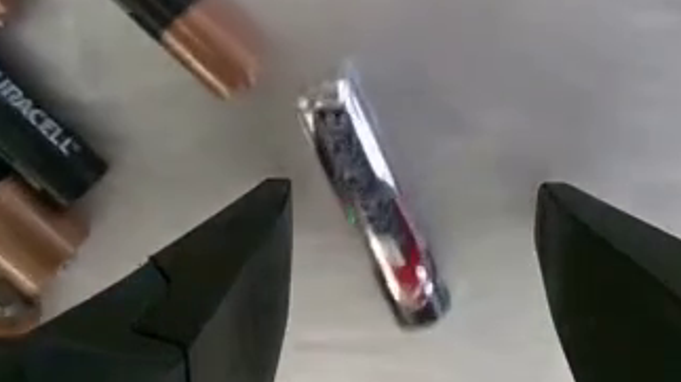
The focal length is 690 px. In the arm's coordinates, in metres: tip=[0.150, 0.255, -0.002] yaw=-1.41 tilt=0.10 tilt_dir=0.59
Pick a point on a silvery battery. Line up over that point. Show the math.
Silvery battery: at (372, 201)
Where the gripper would land: (396, 215)
Error right in the picture ≈ -0.005 m
Error up in the picture ≈ 0.003 m
Picture right, in the arm's axes = (cos(yaw), sin(yaw)) = (cos(-1.41), sin(-1.41)) = (0.160, -0.987)
Picture up, in the arm's axes = (-sin(yaw), cos(yaw)) = (0.987, 0.160)
Move = error right × picture right + error up × picture up = -0.005 × (0.160, -0.987) + 0.003 × (0.987, 0.160) = (0.002, 0.005) m
New position = tip + move = (0.150, 0.255) + (0.002, 0.005) = (0.152, 0.260) m
Distance to move = √(0.002² + 0.005²) = 0.005 m
Lined up before moving (within 0.02 m)? 0.005 < 0.02, so yes
